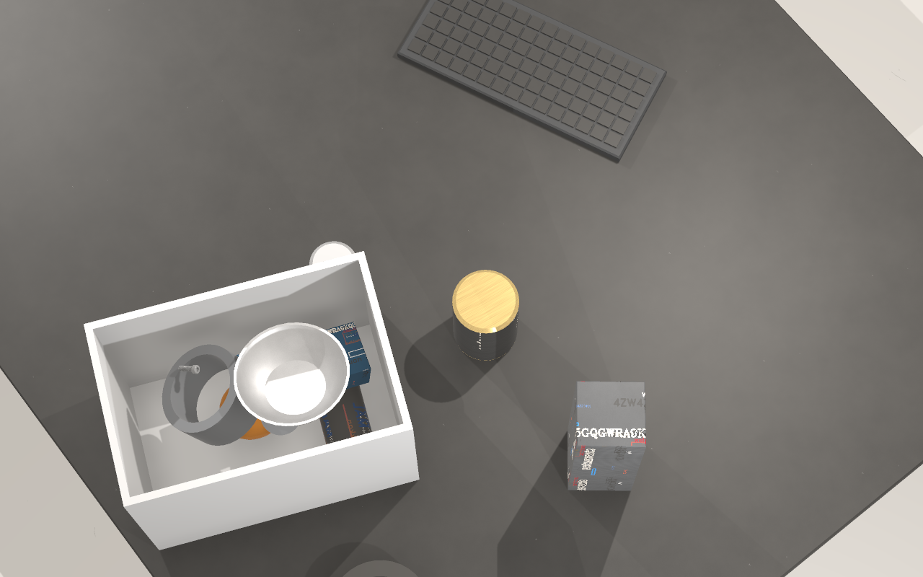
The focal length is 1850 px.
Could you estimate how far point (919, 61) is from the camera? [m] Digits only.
2.95

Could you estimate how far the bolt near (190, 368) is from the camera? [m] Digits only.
1.96

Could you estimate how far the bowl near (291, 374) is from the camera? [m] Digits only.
1.96

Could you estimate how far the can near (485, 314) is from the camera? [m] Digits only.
2.03

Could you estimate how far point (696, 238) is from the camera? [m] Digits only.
2.17

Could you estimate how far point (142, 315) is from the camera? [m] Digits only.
1.92

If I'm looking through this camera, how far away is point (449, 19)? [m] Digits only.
2.25

